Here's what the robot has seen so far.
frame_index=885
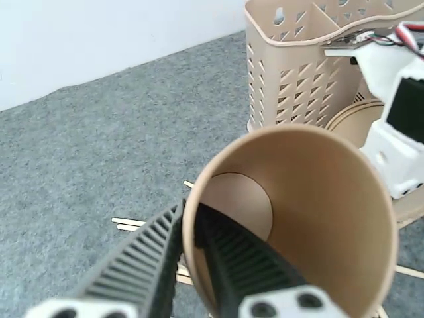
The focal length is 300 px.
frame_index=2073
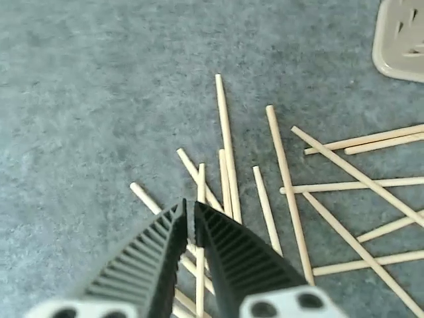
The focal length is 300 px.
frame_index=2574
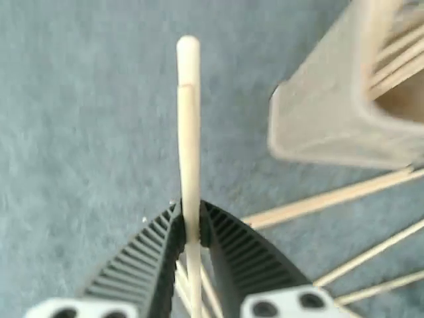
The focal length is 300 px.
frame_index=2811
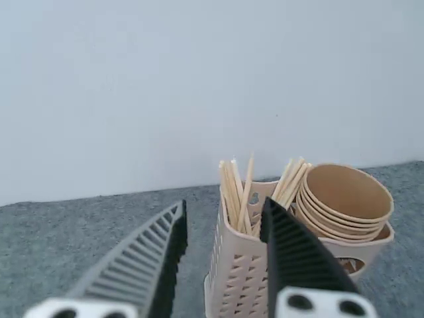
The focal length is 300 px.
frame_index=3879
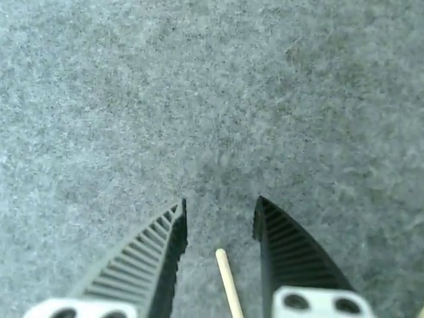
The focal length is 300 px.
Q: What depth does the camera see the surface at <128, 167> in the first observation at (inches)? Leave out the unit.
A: 14.8
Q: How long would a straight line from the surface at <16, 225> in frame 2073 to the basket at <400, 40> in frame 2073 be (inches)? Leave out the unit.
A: 13.0
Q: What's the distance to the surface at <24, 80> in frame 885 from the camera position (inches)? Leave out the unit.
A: 17.6
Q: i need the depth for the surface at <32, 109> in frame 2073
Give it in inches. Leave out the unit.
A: 9.9
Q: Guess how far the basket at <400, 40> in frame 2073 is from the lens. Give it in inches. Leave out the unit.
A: 8.8
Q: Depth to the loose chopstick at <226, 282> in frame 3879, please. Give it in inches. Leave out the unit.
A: 6.2
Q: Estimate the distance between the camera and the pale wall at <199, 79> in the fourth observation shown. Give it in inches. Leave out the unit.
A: 16.9
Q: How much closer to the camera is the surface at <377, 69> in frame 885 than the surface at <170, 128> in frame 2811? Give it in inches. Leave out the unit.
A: 10.3
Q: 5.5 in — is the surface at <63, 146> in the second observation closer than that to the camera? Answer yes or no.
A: No
